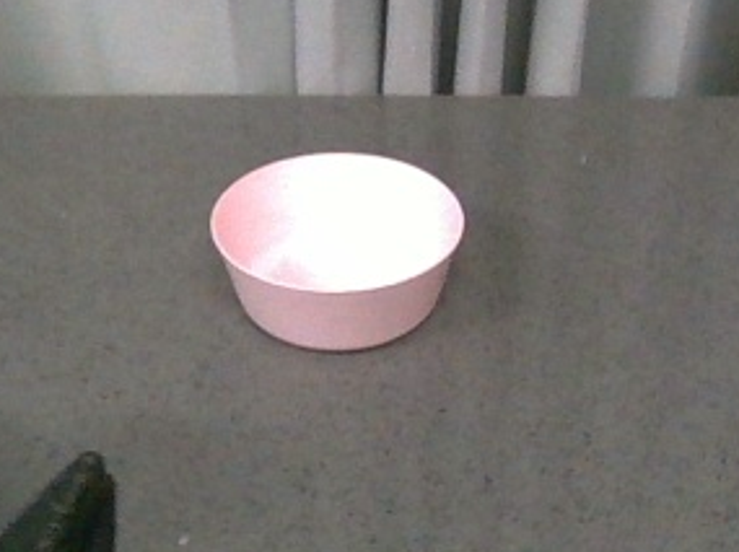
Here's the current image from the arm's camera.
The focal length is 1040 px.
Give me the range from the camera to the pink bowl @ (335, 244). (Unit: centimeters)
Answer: Around 54.6 cm
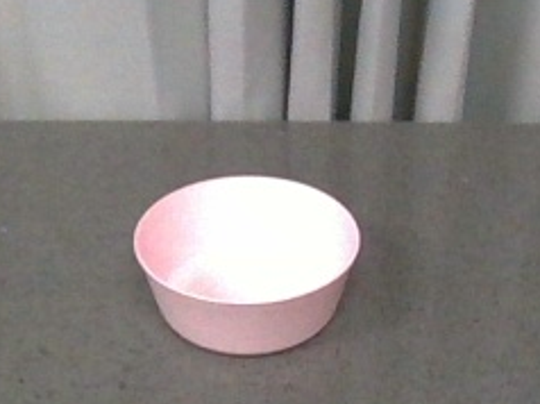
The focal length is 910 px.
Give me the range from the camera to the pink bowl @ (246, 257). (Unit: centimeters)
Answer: Around 53.6 cm
